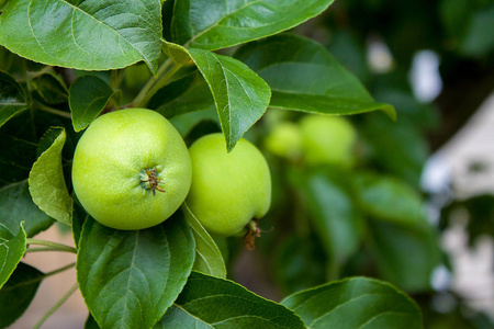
Measure longest side of the green leaf at 307,77. [cm] Digits only. 8.4
From where the camera stands, is the green apple at 131,169 or the green leaf at 307,77 closer? green apple
How far is the green leaf at 307,77 to the green apple at 131,169 (cm)? Digits only. 12.0
How broad is the green apple at 131,169 (cm)? Digits only. 5.0
